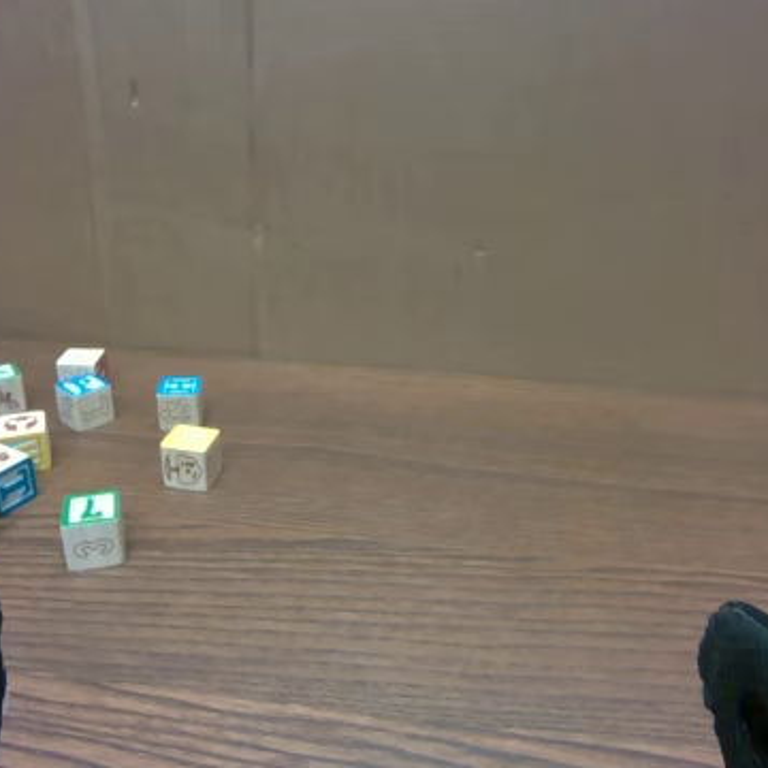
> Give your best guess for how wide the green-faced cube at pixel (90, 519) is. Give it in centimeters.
3.1
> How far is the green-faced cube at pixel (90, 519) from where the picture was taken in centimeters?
36.8
